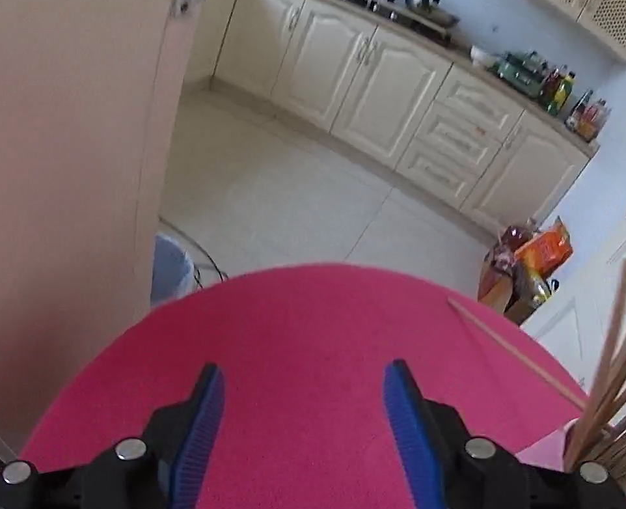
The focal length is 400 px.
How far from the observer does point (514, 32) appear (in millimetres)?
1845

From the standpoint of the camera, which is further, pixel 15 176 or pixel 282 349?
pixel 282 349

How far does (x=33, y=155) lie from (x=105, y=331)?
0.251 m

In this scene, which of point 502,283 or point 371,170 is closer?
point 502,283

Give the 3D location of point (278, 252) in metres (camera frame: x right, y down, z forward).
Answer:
(-0.126, -0.008, 1.459)

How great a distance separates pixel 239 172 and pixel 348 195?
53.2 cm

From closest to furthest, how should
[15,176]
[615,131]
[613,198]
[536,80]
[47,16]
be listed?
[47,16] < [15,176] < [613,198] < [615,131] < [536,80]

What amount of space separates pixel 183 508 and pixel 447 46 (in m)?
2.191

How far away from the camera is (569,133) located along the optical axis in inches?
63.48

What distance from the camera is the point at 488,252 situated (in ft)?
6.516

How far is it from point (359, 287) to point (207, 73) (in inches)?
87.84

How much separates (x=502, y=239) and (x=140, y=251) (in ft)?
6.005

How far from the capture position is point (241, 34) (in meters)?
2.030

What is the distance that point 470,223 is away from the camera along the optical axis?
2.081 metres

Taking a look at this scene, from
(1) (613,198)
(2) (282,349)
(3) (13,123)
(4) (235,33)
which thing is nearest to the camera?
(3) (13,123)

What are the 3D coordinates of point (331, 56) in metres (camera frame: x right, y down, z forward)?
(0.101, -1.040, 1.923)

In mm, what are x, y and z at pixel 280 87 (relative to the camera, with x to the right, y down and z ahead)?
(-178, -951, 2143)

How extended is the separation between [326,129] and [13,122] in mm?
2118

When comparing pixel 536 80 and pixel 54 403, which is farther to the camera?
pixel 536 80

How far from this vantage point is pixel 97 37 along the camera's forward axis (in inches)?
7.39

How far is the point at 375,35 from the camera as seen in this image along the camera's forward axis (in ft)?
5.826

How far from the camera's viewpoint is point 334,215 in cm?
175.3

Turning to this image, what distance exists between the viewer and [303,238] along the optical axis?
1566mm
